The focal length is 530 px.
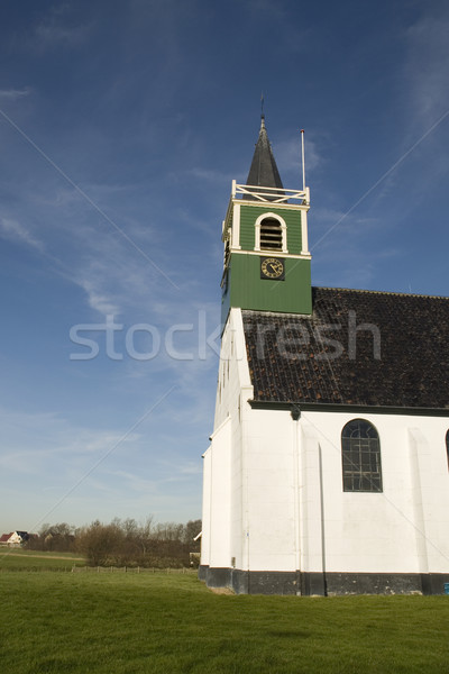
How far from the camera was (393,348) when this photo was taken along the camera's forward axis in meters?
24.0

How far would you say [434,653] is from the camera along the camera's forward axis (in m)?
9.00

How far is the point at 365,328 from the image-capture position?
2495 centimetres

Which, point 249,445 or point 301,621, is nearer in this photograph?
point 301,621

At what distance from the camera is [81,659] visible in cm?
807

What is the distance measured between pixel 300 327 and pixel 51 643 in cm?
1779

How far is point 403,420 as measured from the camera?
20.9m

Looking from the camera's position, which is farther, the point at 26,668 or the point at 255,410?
the point at 255,410

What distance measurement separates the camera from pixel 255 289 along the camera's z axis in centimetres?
2591

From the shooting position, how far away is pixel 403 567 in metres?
19.0

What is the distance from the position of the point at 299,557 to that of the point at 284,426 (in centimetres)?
470

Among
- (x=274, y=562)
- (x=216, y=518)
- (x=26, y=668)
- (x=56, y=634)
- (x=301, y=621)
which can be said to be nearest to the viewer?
(x=26, y=668)

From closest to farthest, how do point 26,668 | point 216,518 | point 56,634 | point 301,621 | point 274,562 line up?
point 26,668
point 56,634
point 301,621
point 274,562
point 216,518

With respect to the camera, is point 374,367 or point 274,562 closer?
point 274,562

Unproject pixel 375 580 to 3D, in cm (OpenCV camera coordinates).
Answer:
(539, 867, 1873)

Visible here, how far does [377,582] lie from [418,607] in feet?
11.9

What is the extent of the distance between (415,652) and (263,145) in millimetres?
28159

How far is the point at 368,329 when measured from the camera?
24922 millimetres

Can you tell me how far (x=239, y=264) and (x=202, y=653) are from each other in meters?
19.8

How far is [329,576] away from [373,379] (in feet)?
26.1

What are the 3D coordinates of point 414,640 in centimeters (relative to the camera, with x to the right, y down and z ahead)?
(363, 579, 1002)

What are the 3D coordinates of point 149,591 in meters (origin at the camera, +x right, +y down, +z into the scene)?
(-2.55, 8.70, 17.97)

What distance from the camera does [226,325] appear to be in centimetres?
2683
